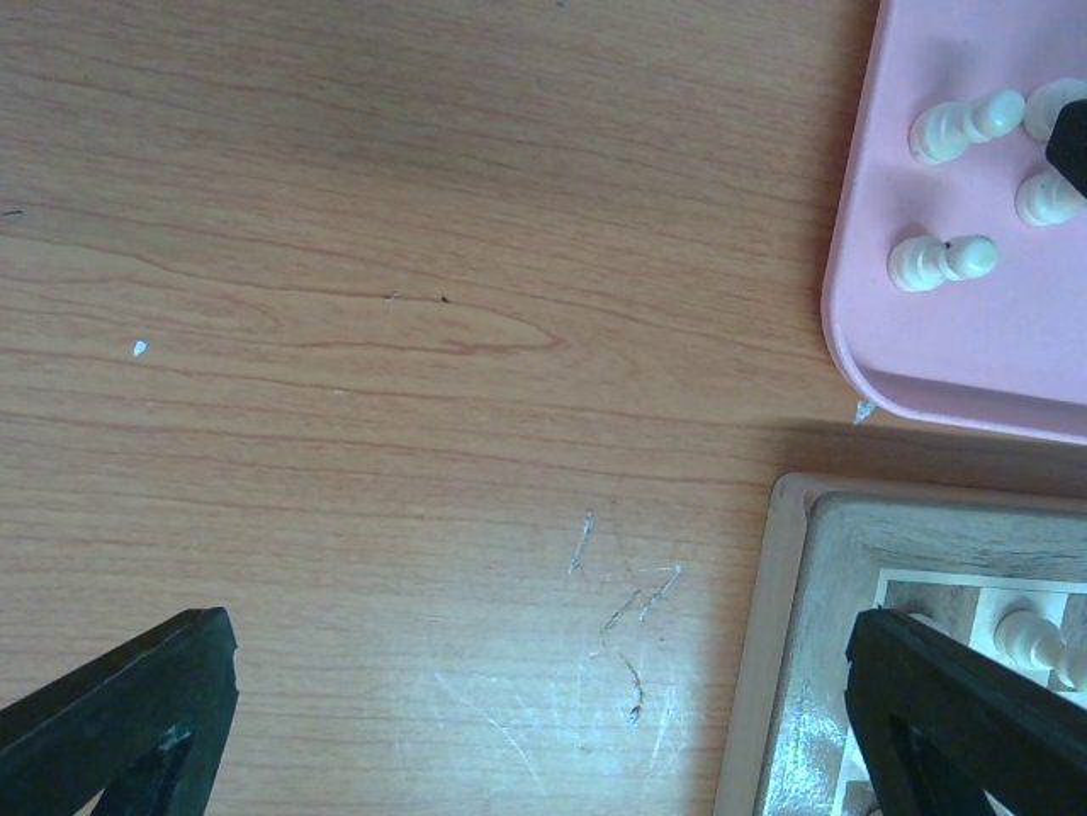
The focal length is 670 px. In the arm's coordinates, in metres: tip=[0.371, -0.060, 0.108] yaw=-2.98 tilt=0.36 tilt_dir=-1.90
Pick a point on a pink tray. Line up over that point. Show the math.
Pink tray: pixel (982, 352)
Going straight down, the gripper lands at: (484, 495)
Gap right in the picture ≈ 0.153 m
Gap up in the picture ≈ 0.039 m
Picture right, in the arm's axes = (cos(yaw), sin(yaw)) = (cos(-2.98), sin(-2.98)) = (-0.987, -0.161)
Picture up, in the arm's axes = (-sin(yaw), cos(yaw)) = (0.161, -0.987)
Move = gap right × picture right + gap up × picture up = 0.153 × (-0.987, -0.161) + 0.039 × (0.161, -0.987) = (-0.145, -0.063) m
Target = tip + move = (0.371, -0.060) + (-0.145, -0.063) = (0.226, -0.123) m
Distance to move = √((-0.145)² + (-0.063)²) = 0.158 m
Lined up already (within 0.02 m)? 0.158 ≥ 0.02, so no
